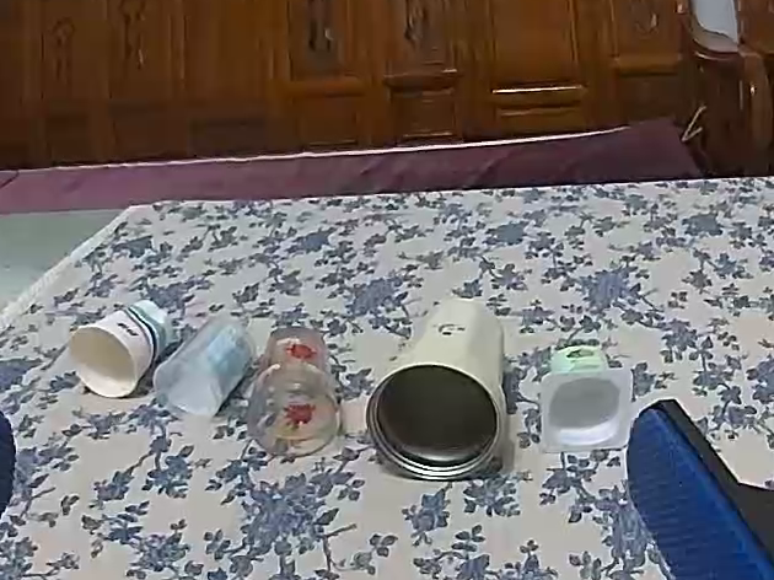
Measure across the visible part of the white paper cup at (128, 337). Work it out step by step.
True size ≈ 9.7 cm
Endpoints: (84, 382), (159, 307)
Size in the image = √((159 − 84)² + (382 − 307)²) = 106 px
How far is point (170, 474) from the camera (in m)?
0.525
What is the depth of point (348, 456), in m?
0.523
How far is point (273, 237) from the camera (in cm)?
93.6
